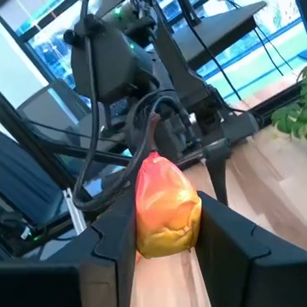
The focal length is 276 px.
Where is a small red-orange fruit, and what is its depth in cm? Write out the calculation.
Pixel: (165, 207)
Edge pixels: (136, 205), (201, 203)
Apparent size = sqrt((201 - 136)^2 + (205 - 203)^2) = 65 px
Physical size: about 2.2 cm
Distance = focal length * physical size / apparent size = 276 * 2.2 / 65 = 9.3 cm
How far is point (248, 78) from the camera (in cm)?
295.4
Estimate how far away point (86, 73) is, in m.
0.26
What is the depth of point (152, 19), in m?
0.30
